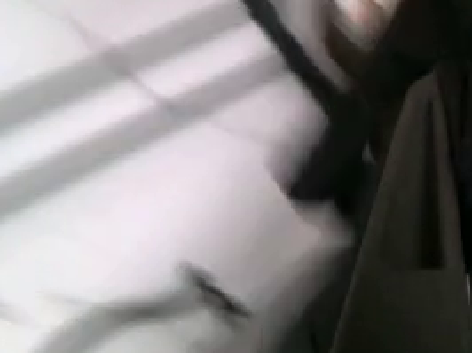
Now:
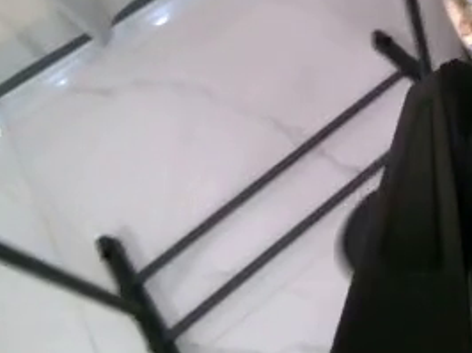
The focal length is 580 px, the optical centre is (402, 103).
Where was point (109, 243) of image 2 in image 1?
out of view
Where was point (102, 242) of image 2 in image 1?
out of view
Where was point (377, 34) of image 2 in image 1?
out of view
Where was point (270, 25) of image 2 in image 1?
out of view
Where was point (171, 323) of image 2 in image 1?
out of view
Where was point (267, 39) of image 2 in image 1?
out of view
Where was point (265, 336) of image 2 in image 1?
[12, 282]
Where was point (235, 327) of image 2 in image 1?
out of view
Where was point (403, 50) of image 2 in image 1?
out of view
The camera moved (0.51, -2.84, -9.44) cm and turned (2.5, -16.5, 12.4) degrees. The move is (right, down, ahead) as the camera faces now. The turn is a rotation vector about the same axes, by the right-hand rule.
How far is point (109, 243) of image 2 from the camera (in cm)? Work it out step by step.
Same point in image 1: out of view, so can't triangulate
Estimated depth ≈ 113.4 cm
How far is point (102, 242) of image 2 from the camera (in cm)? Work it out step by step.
Same point in image 1: out of view, so can't triangulate
Estimated depth ≈ 113.2 cm
